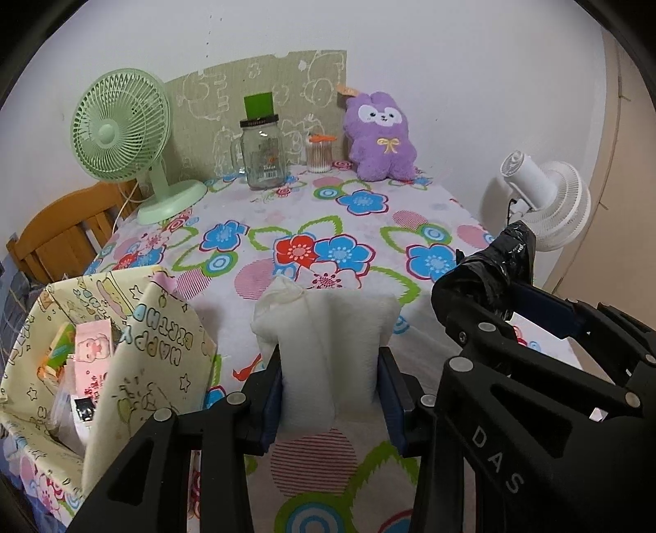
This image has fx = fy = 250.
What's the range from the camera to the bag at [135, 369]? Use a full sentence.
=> Measured from the camera, the bag at [135, 369] is 9.6 centimeters away.
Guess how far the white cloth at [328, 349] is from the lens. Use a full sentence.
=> From the lens, the white cloth at [328, 349] is about 10.6 centimeters away.
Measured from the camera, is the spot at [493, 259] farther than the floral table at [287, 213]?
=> No.
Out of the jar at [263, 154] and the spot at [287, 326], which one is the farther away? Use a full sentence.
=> Of the pair the jar at [263, 154] and the spot at [287, 326], the one farther out is the jar at [263, 154].
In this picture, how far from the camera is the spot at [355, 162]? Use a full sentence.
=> Looking through the camera, the spot at [355, 162] is about 45.3 centimeters away.
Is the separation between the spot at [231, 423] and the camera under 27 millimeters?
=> No.
